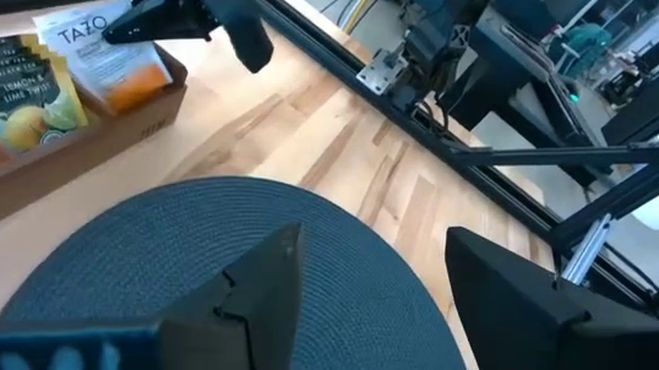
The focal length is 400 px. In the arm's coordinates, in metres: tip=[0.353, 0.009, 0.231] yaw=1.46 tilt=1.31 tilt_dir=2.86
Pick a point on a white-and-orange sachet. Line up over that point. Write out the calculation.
White-and-orange sachet: pixel (102, 54)
Where the gripper would land: below the picture
Offset right in the picture: about -0.152 m
Offset up in the picture: about 0.232 m
Picture right, in the arm's axes = (cos(yaw), sin(yaw)) = (cos(1.46), sin(1.46)) = (0.111, 0.994)
Picture up, in the arm's axes = (-sin(yaw), cos(yaw)) = (-0.994, 0.111)
Move = offset right * picture right + offset up * picture up = -0.152 * (0.111, 0.994) + 0.232 * (-0.994, 0.111) = (-0.247, -0.125) m
New position = tip + move = (0.353, 0.009) + (-0.247, -0.125) = (0.106, -0.116) m
Distance to move = sqrt((-0.247)^2 + (-0.125)^2) = 0.277 m
Lined up to begin with (within 0.02 m)? 0.277 >= 0.02, so no
